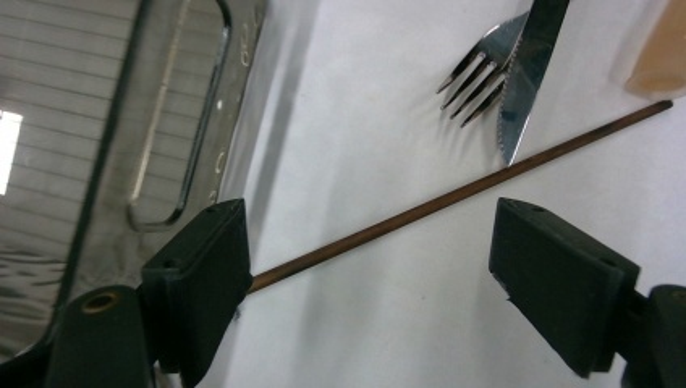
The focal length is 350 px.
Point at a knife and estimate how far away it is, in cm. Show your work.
Pixel: (534, 47)
Opposite edges: (508, 72), (540, 83)
Apparent size = sqrt((540 - 508)^2 + (83 - 72)^2) = 34 px
True size ≈ 1.4 cm
Depth = focal length * true size / apparent size = 350 * 1.4 / 34 = 14.4 cm
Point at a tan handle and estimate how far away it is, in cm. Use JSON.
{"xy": [656, 83], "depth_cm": 14.2}
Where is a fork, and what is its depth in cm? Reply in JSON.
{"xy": [492, 50], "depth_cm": 15.7}
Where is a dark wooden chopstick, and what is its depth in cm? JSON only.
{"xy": [338, 246], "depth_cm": 15.7}
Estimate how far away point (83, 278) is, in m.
0.091
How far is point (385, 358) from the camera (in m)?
0.152
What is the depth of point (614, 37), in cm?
15.4
